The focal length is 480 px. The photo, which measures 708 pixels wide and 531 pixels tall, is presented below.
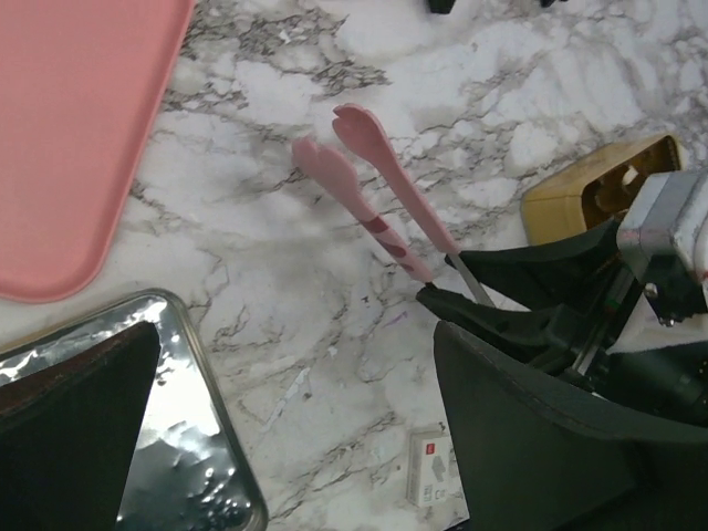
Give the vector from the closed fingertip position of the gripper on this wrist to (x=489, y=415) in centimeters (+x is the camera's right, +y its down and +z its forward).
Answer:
(4.8, 1.2, -4.3)

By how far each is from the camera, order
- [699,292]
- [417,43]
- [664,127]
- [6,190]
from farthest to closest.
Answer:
1. [664,127]
2. [417,43]
3. [6,190]
4. [699,292]

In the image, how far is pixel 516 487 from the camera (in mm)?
92

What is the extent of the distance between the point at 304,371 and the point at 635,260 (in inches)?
8.56

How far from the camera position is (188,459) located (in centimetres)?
29.0

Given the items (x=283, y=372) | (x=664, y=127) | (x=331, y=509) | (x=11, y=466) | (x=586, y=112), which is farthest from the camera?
(x=664, y=127)

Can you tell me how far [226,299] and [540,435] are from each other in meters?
0.251

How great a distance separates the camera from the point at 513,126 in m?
0.456

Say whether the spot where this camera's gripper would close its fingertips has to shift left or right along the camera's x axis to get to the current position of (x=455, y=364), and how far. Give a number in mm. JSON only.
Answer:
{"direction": "right", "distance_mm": 45}

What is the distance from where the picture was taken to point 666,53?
60.5 cm

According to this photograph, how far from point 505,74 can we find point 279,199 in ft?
0.850

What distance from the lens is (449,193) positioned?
413mm

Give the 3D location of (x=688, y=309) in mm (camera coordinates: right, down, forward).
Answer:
(127, 17, 191)

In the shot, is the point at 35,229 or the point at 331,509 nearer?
the point at 35,229

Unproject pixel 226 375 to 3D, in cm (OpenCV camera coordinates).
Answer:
(-8.4, 7.2, 30.6)

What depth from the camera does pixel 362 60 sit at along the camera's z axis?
0.361 m

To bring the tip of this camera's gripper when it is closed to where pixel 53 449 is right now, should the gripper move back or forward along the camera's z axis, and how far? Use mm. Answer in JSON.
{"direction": "back", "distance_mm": 64}

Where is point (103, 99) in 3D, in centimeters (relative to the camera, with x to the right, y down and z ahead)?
(-14.2, -9.4, 26.1)

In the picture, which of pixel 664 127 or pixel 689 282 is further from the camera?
pixel 664 127

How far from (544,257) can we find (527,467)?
21.9cm

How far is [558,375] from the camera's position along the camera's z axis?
241 mm

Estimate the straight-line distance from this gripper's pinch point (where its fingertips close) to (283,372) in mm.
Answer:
192

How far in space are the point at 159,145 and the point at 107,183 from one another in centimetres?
3.9

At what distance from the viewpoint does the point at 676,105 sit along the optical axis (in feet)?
2.038

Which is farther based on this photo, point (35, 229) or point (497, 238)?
point (497, 238)

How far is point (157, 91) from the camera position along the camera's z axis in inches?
10.55

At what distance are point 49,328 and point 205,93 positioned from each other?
16.7cm
